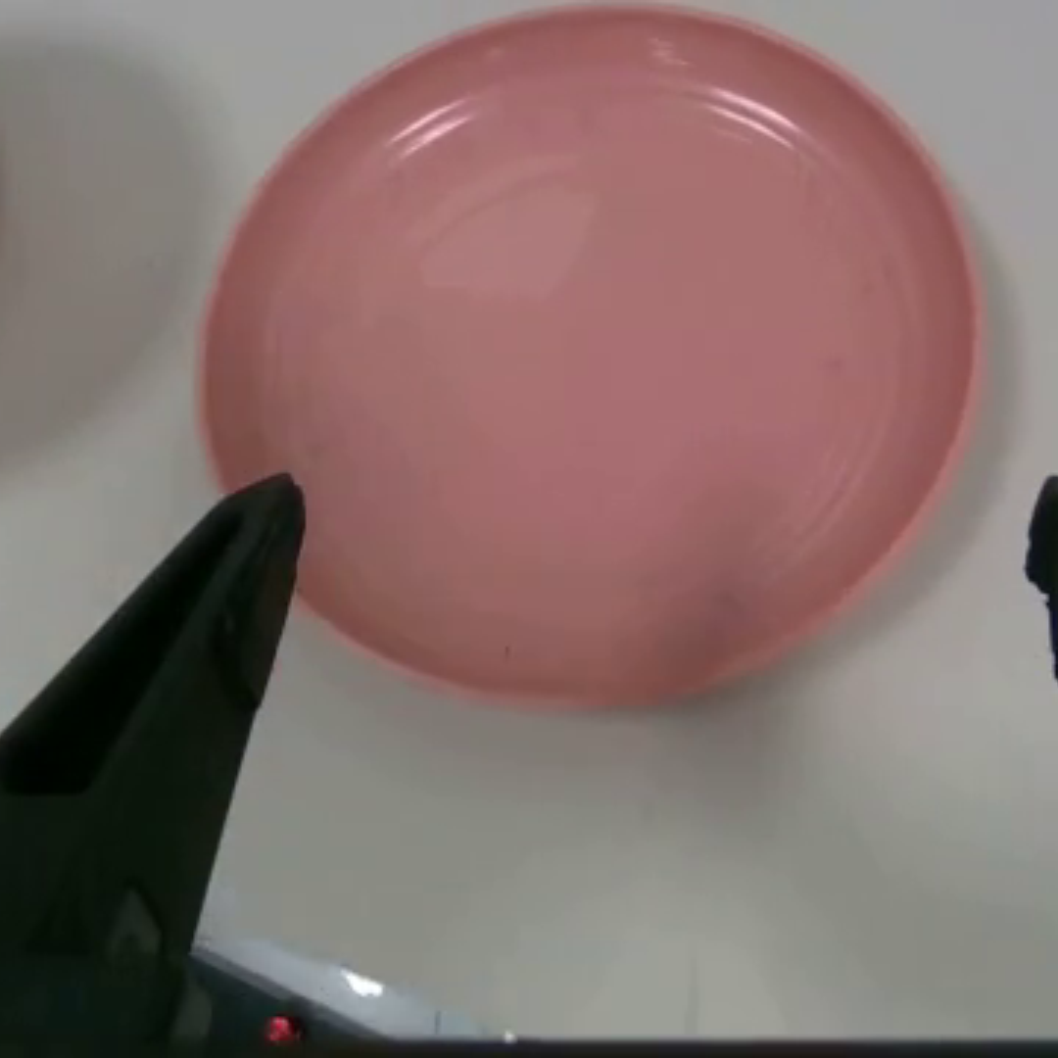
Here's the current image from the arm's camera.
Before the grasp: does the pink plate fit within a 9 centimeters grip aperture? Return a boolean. false
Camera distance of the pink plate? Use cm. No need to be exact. 23 centimeters
